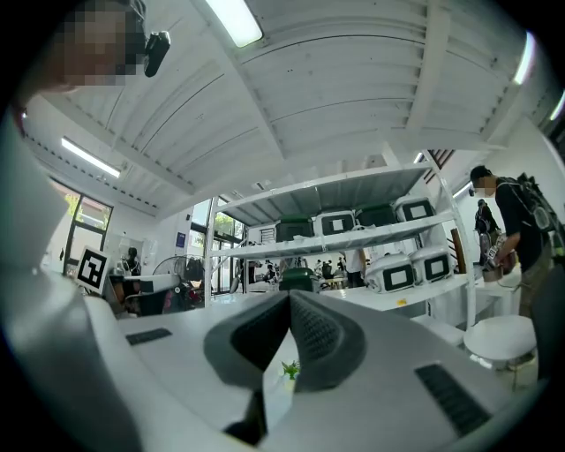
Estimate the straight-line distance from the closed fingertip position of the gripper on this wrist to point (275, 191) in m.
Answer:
0.967

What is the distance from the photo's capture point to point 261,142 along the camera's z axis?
1654mm

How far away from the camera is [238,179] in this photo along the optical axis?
6.563ft

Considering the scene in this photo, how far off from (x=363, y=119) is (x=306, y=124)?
0.764 meters

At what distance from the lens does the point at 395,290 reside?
0.696 metres

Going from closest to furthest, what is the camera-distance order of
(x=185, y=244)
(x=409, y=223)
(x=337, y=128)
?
(x=409, y=223)
(x=337, y=128)
(x=185, y=244)

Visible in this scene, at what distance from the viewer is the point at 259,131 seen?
4.918 feet

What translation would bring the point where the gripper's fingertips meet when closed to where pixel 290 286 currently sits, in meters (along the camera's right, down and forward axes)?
(0.027, 0.421, 0.856)

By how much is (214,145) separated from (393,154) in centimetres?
236.1

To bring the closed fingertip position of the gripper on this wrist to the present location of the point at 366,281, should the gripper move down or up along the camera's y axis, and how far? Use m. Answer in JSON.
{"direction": "down", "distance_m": 0.416}

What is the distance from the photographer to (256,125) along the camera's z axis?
140.8cm

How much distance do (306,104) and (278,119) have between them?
14.88 inches

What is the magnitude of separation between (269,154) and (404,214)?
1.850 metres

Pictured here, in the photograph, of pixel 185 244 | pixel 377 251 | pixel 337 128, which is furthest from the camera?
pixel 377 251

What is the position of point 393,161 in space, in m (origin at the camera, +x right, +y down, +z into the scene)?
(1.329, -0.789, 1.312)

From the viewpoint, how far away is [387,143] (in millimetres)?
1328

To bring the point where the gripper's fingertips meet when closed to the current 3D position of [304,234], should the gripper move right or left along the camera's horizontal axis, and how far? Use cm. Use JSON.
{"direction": "right", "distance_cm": 13.2}

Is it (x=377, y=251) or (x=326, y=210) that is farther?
(x=377, y=251)

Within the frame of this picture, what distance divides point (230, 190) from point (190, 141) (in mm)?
1016

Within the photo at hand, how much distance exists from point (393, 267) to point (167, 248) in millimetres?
4608

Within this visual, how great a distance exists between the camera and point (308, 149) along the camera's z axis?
1.728 metres

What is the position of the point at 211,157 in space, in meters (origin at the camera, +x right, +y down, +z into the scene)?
(-1.173, -1.039, 1.760)

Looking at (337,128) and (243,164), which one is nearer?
(337,128)

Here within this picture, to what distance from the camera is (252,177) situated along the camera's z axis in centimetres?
192.7

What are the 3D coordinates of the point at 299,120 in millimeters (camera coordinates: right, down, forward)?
(152, -1286, 1386)

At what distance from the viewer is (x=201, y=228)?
4.376 metres

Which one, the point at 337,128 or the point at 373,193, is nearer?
the point at 373,193
